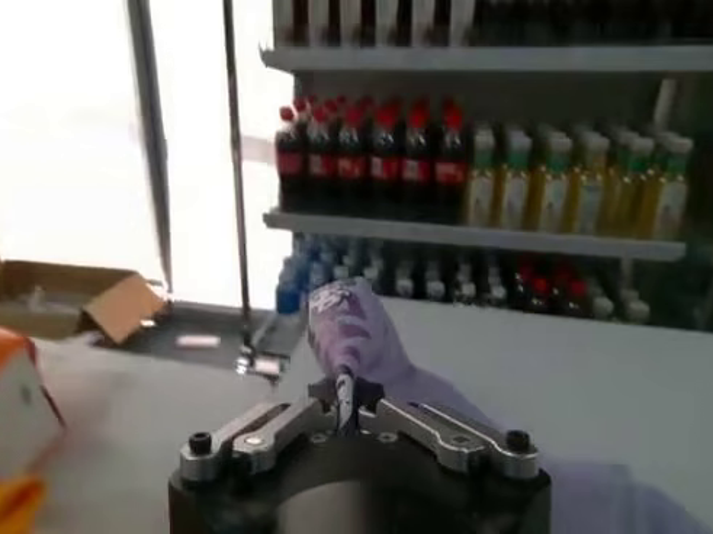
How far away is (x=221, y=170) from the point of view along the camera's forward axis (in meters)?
1.806

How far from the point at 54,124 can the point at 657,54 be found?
200.8 cm

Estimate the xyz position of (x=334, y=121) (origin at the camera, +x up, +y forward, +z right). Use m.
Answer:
(0.328, 1.084, -0.051)

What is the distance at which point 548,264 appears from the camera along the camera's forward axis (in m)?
1.214

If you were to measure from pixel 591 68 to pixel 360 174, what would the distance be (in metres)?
0.480

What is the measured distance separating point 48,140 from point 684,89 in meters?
2.157

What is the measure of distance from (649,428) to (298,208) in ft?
2.850

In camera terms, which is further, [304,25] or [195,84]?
[195,84]

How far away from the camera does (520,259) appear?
122.4 cm

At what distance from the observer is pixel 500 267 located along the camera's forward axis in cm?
125.3

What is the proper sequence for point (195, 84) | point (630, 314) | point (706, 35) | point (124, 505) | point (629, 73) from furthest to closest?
point (195, 84) → point (629, 73) → point (630, 314) → point (706, 35) → point (124, 505)

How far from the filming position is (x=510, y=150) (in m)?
1.025

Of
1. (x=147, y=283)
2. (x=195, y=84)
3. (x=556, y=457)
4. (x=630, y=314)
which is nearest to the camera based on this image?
(x=556, y=457)

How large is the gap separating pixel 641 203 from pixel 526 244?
0.764ft

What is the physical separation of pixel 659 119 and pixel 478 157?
1.790ft

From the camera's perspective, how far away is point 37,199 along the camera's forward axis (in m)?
1.986

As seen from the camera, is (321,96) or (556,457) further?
(321,96)

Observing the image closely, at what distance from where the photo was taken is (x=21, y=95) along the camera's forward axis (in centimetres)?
181.6

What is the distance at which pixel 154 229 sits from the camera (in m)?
1.940

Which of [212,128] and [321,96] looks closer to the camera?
[321,96]

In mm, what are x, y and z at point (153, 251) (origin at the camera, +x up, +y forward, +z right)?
(66, 2009, -883)

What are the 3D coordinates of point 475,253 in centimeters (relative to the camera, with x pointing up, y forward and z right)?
(3.6, 132.1, 31.7)

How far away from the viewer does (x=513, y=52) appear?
941 mm
